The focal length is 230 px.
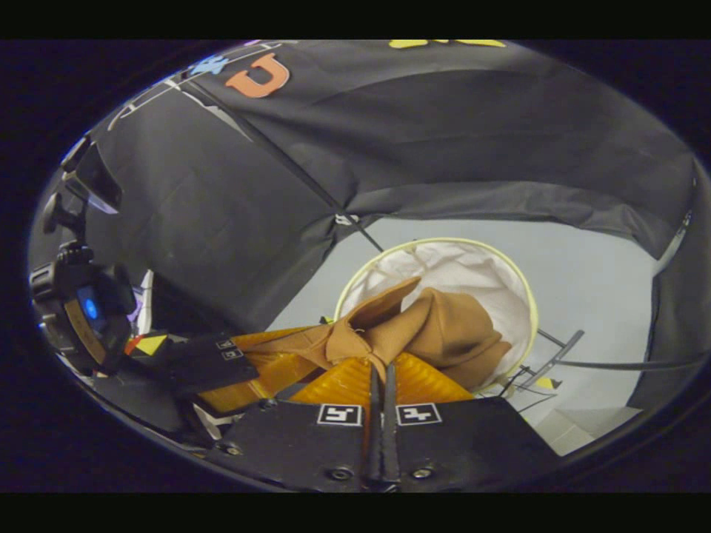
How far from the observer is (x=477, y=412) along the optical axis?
0.181 feet

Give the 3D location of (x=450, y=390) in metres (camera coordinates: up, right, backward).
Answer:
(-0.064, 0.043, -0.081)

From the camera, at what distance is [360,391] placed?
0.09m

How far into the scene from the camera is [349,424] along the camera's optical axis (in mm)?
58

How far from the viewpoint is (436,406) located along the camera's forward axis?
64mm

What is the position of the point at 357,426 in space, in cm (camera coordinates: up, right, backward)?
(-6.1, -0.1, -5.7)

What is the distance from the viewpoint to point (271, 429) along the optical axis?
52mm

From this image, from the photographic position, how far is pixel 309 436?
51 millimetres

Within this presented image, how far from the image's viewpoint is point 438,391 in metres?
0.08

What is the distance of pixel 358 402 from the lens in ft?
0.26

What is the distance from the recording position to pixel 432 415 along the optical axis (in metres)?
0.06
